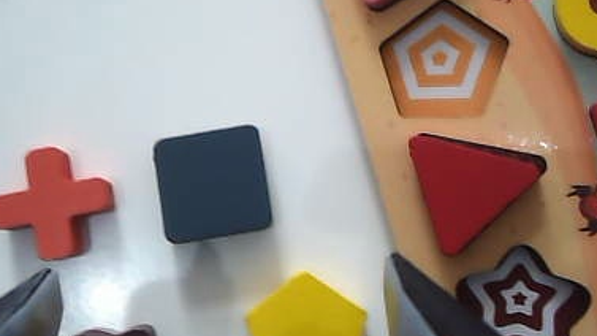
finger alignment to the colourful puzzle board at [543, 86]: 8.8 cm right and 1.2 cm up
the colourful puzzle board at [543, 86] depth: 20.5 cm
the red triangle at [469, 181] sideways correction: 6.7 cm right
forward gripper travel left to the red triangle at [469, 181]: 6.7 cm
